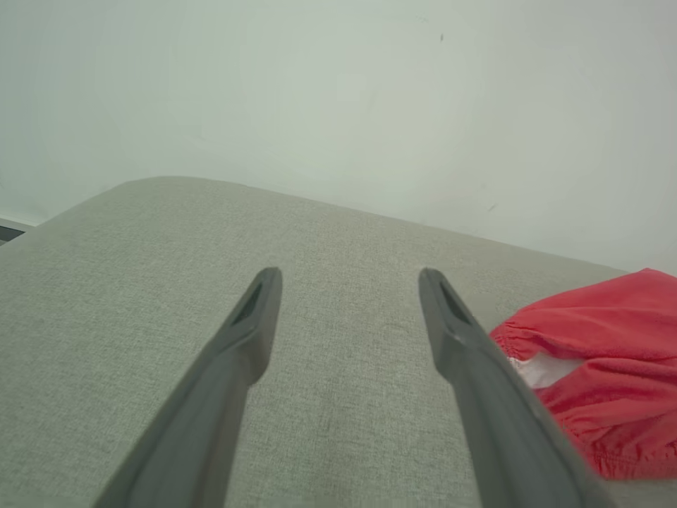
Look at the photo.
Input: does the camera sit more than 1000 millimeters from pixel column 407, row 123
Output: nope
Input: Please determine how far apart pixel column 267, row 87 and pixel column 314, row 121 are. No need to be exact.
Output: ~95 millimeters
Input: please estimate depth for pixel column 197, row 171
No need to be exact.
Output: About 669 millimeters from the camera.
